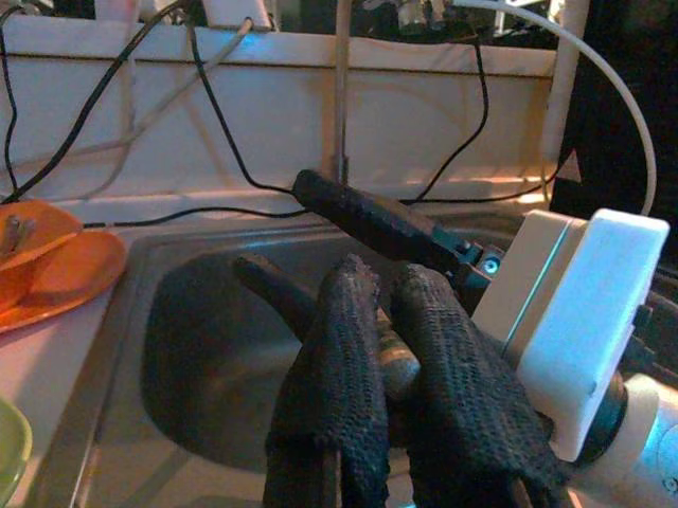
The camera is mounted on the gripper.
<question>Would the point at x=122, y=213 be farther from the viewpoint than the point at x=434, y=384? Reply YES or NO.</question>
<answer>YES</answer>
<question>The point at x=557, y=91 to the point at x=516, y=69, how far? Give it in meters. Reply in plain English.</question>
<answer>Around 0.093 metres.</answer>
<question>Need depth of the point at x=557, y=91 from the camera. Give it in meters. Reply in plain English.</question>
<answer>Estimated at 0.567 metres.</answer>
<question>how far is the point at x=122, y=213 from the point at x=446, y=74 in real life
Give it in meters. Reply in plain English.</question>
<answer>They're about 0.478 metres apart.</answer>
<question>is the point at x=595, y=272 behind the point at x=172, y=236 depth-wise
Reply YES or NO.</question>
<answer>NO</answer>
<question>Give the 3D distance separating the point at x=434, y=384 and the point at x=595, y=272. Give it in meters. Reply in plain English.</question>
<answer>Roughly 0.063 metres in a straight line.</answer>
